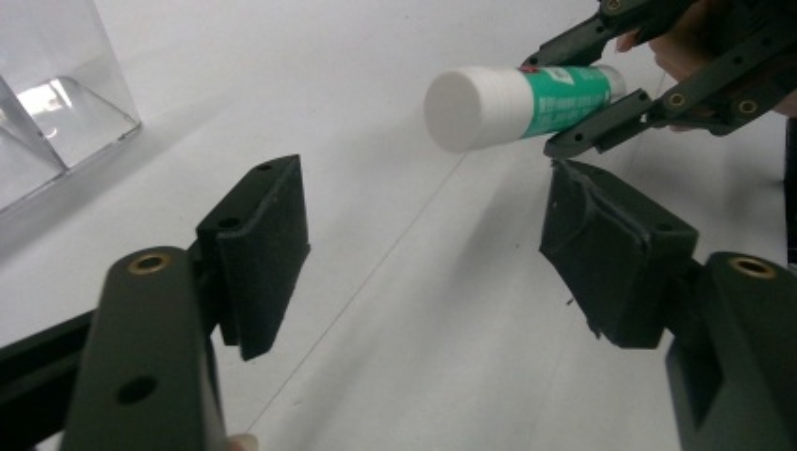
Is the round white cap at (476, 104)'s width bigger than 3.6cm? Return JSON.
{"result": false}
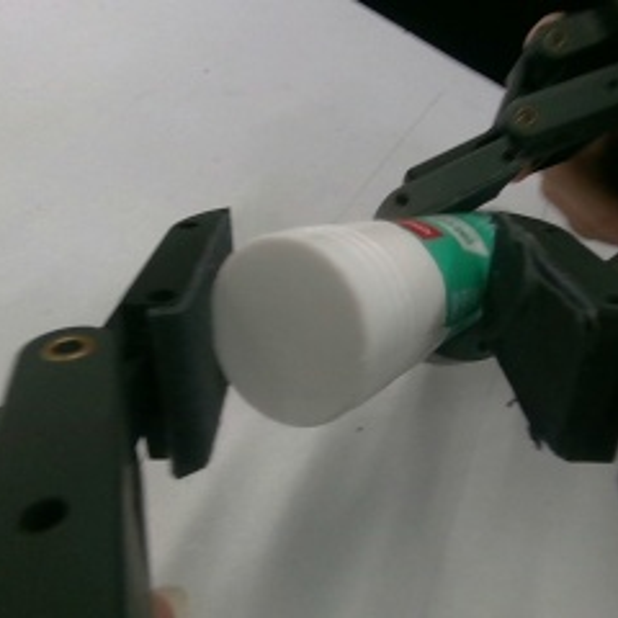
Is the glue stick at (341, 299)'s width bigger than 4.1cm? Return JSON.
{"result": false}
